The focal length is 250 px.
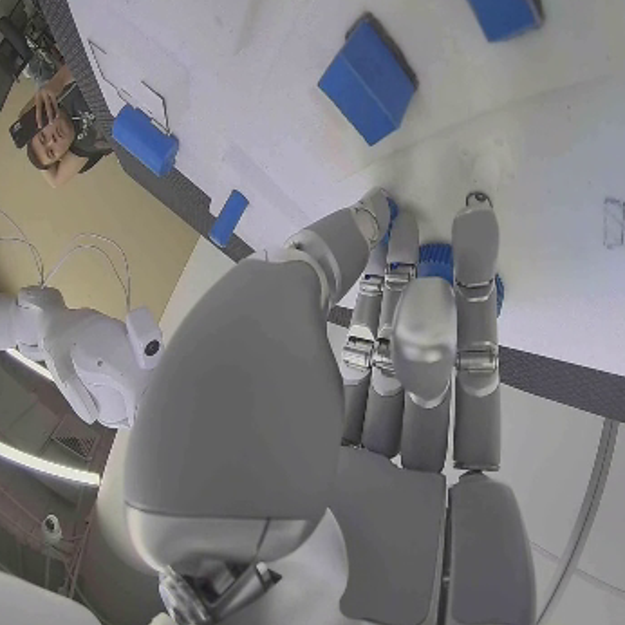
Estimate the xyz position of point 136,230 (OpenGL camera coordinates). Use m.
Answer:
(-1.116, 0.409, -1.294)

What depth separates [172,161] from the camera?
7.98 inches

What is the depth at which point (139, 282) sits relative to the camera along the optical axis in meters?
1.367

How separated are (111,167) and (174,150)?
1525mm

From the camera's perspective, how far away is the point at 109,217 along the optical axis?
115.9cm

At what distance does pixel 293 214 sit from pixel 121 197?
63.50 inches

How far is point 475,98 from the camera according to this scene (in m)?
0.047

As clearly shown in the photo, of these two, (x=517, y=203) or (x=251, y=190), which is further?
(x=251, y=190)

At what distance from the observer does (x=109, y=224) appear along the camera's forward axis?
1.162 metres

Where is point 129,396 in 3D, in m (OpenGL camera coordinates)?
(-0.198, -0.074, -0.218)

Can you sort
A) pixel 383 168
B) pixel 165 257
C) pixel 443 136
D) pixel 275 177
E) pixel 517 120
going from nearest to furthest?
pixel 517 120 < pixel 443 136 < pixel 383 168 < pixel 275 177 < pixel 165 257

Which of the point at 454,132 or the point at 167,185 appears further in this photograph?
the point at 167,185

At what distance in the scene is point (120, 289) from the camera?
3.934 feet

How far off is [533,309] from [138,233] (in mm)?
1764

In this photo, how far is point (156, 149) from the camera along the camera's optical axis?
16.9cm

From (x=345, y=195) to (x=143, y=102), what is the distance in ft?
0.463

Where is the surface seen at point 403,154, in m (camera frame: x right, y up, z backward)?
(0.035, 0.048, -0.083)

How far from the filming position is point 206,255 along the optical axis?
1.586 m

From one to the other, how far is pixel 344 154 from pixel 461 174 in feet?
0.164

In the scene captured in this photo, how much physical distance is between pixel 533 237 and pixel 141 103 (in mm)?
227

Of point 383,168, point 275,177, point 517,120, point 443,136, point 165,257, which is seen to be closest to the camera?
point 517,120

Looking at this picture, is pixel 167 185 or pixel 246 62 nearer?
pixel 246 62

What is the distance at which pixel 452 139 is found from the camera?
0.065m
